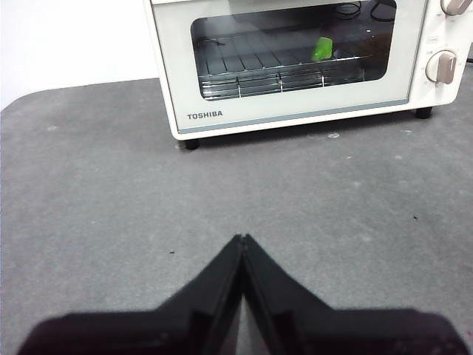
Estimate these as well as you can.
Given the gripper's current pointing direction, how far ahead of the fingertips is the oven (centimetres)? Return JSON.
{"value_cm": 30.2}

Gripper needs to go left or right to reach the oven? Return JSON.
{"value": "right"}

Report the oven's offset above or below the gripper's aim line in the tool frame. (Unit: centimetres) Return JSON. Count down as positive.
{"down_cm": -5.4}

